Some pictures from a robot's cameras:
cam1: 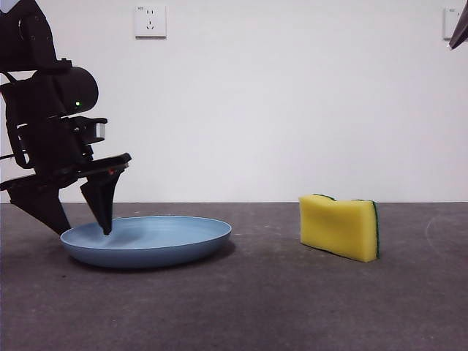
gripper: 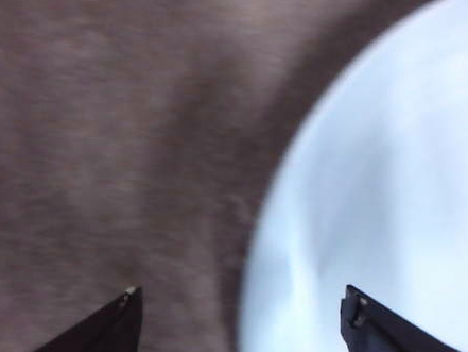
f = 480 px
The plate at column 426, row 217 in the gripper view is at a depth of 161mm.
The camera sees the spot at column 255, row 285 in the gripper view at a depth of 150mm.
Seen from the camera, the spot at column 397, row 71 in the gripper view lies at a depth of 152mm.
